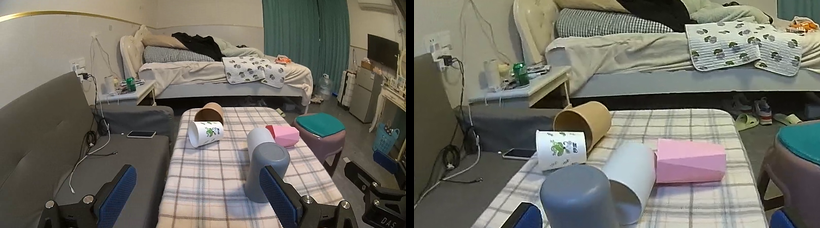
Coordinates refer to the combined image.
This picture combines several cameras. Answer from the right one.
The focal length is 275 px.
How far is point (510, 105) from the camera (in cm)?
111.7
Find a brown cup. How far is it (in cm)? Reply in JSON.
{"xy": [583, 119], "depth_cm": 48.9}
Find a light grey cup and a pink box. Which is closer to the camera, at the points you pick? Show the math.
Light grey cup: pixel (632, 179), depth ≈ 30.9 cm
Pink box: pixel (688, 166), depth ≈ 36.4 cm
Depths: 30.9 < 36.4
Answer: light grey cup
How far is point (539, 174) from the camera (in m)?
0.44
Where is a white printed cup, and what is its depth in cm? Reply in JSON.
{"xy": [561, 150], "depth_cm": 42.3}
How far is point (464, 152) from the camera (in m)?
0.90
